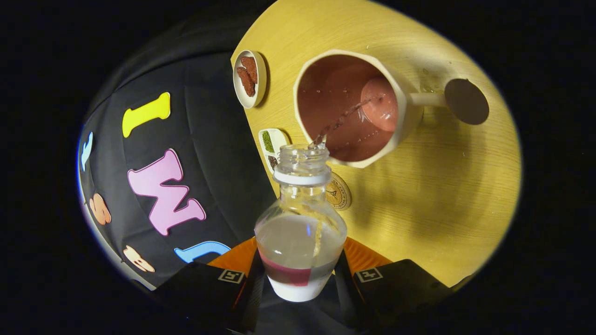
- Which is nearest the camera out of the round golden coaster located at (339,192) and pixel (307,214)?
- pixel (307,214)
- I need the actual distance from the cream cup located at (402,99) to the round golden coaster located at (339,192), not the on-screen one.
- around 259 millimeters
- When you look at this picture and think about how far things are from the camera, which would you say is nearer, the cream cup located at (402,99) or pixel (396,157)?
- the cream cup located at (402,99)
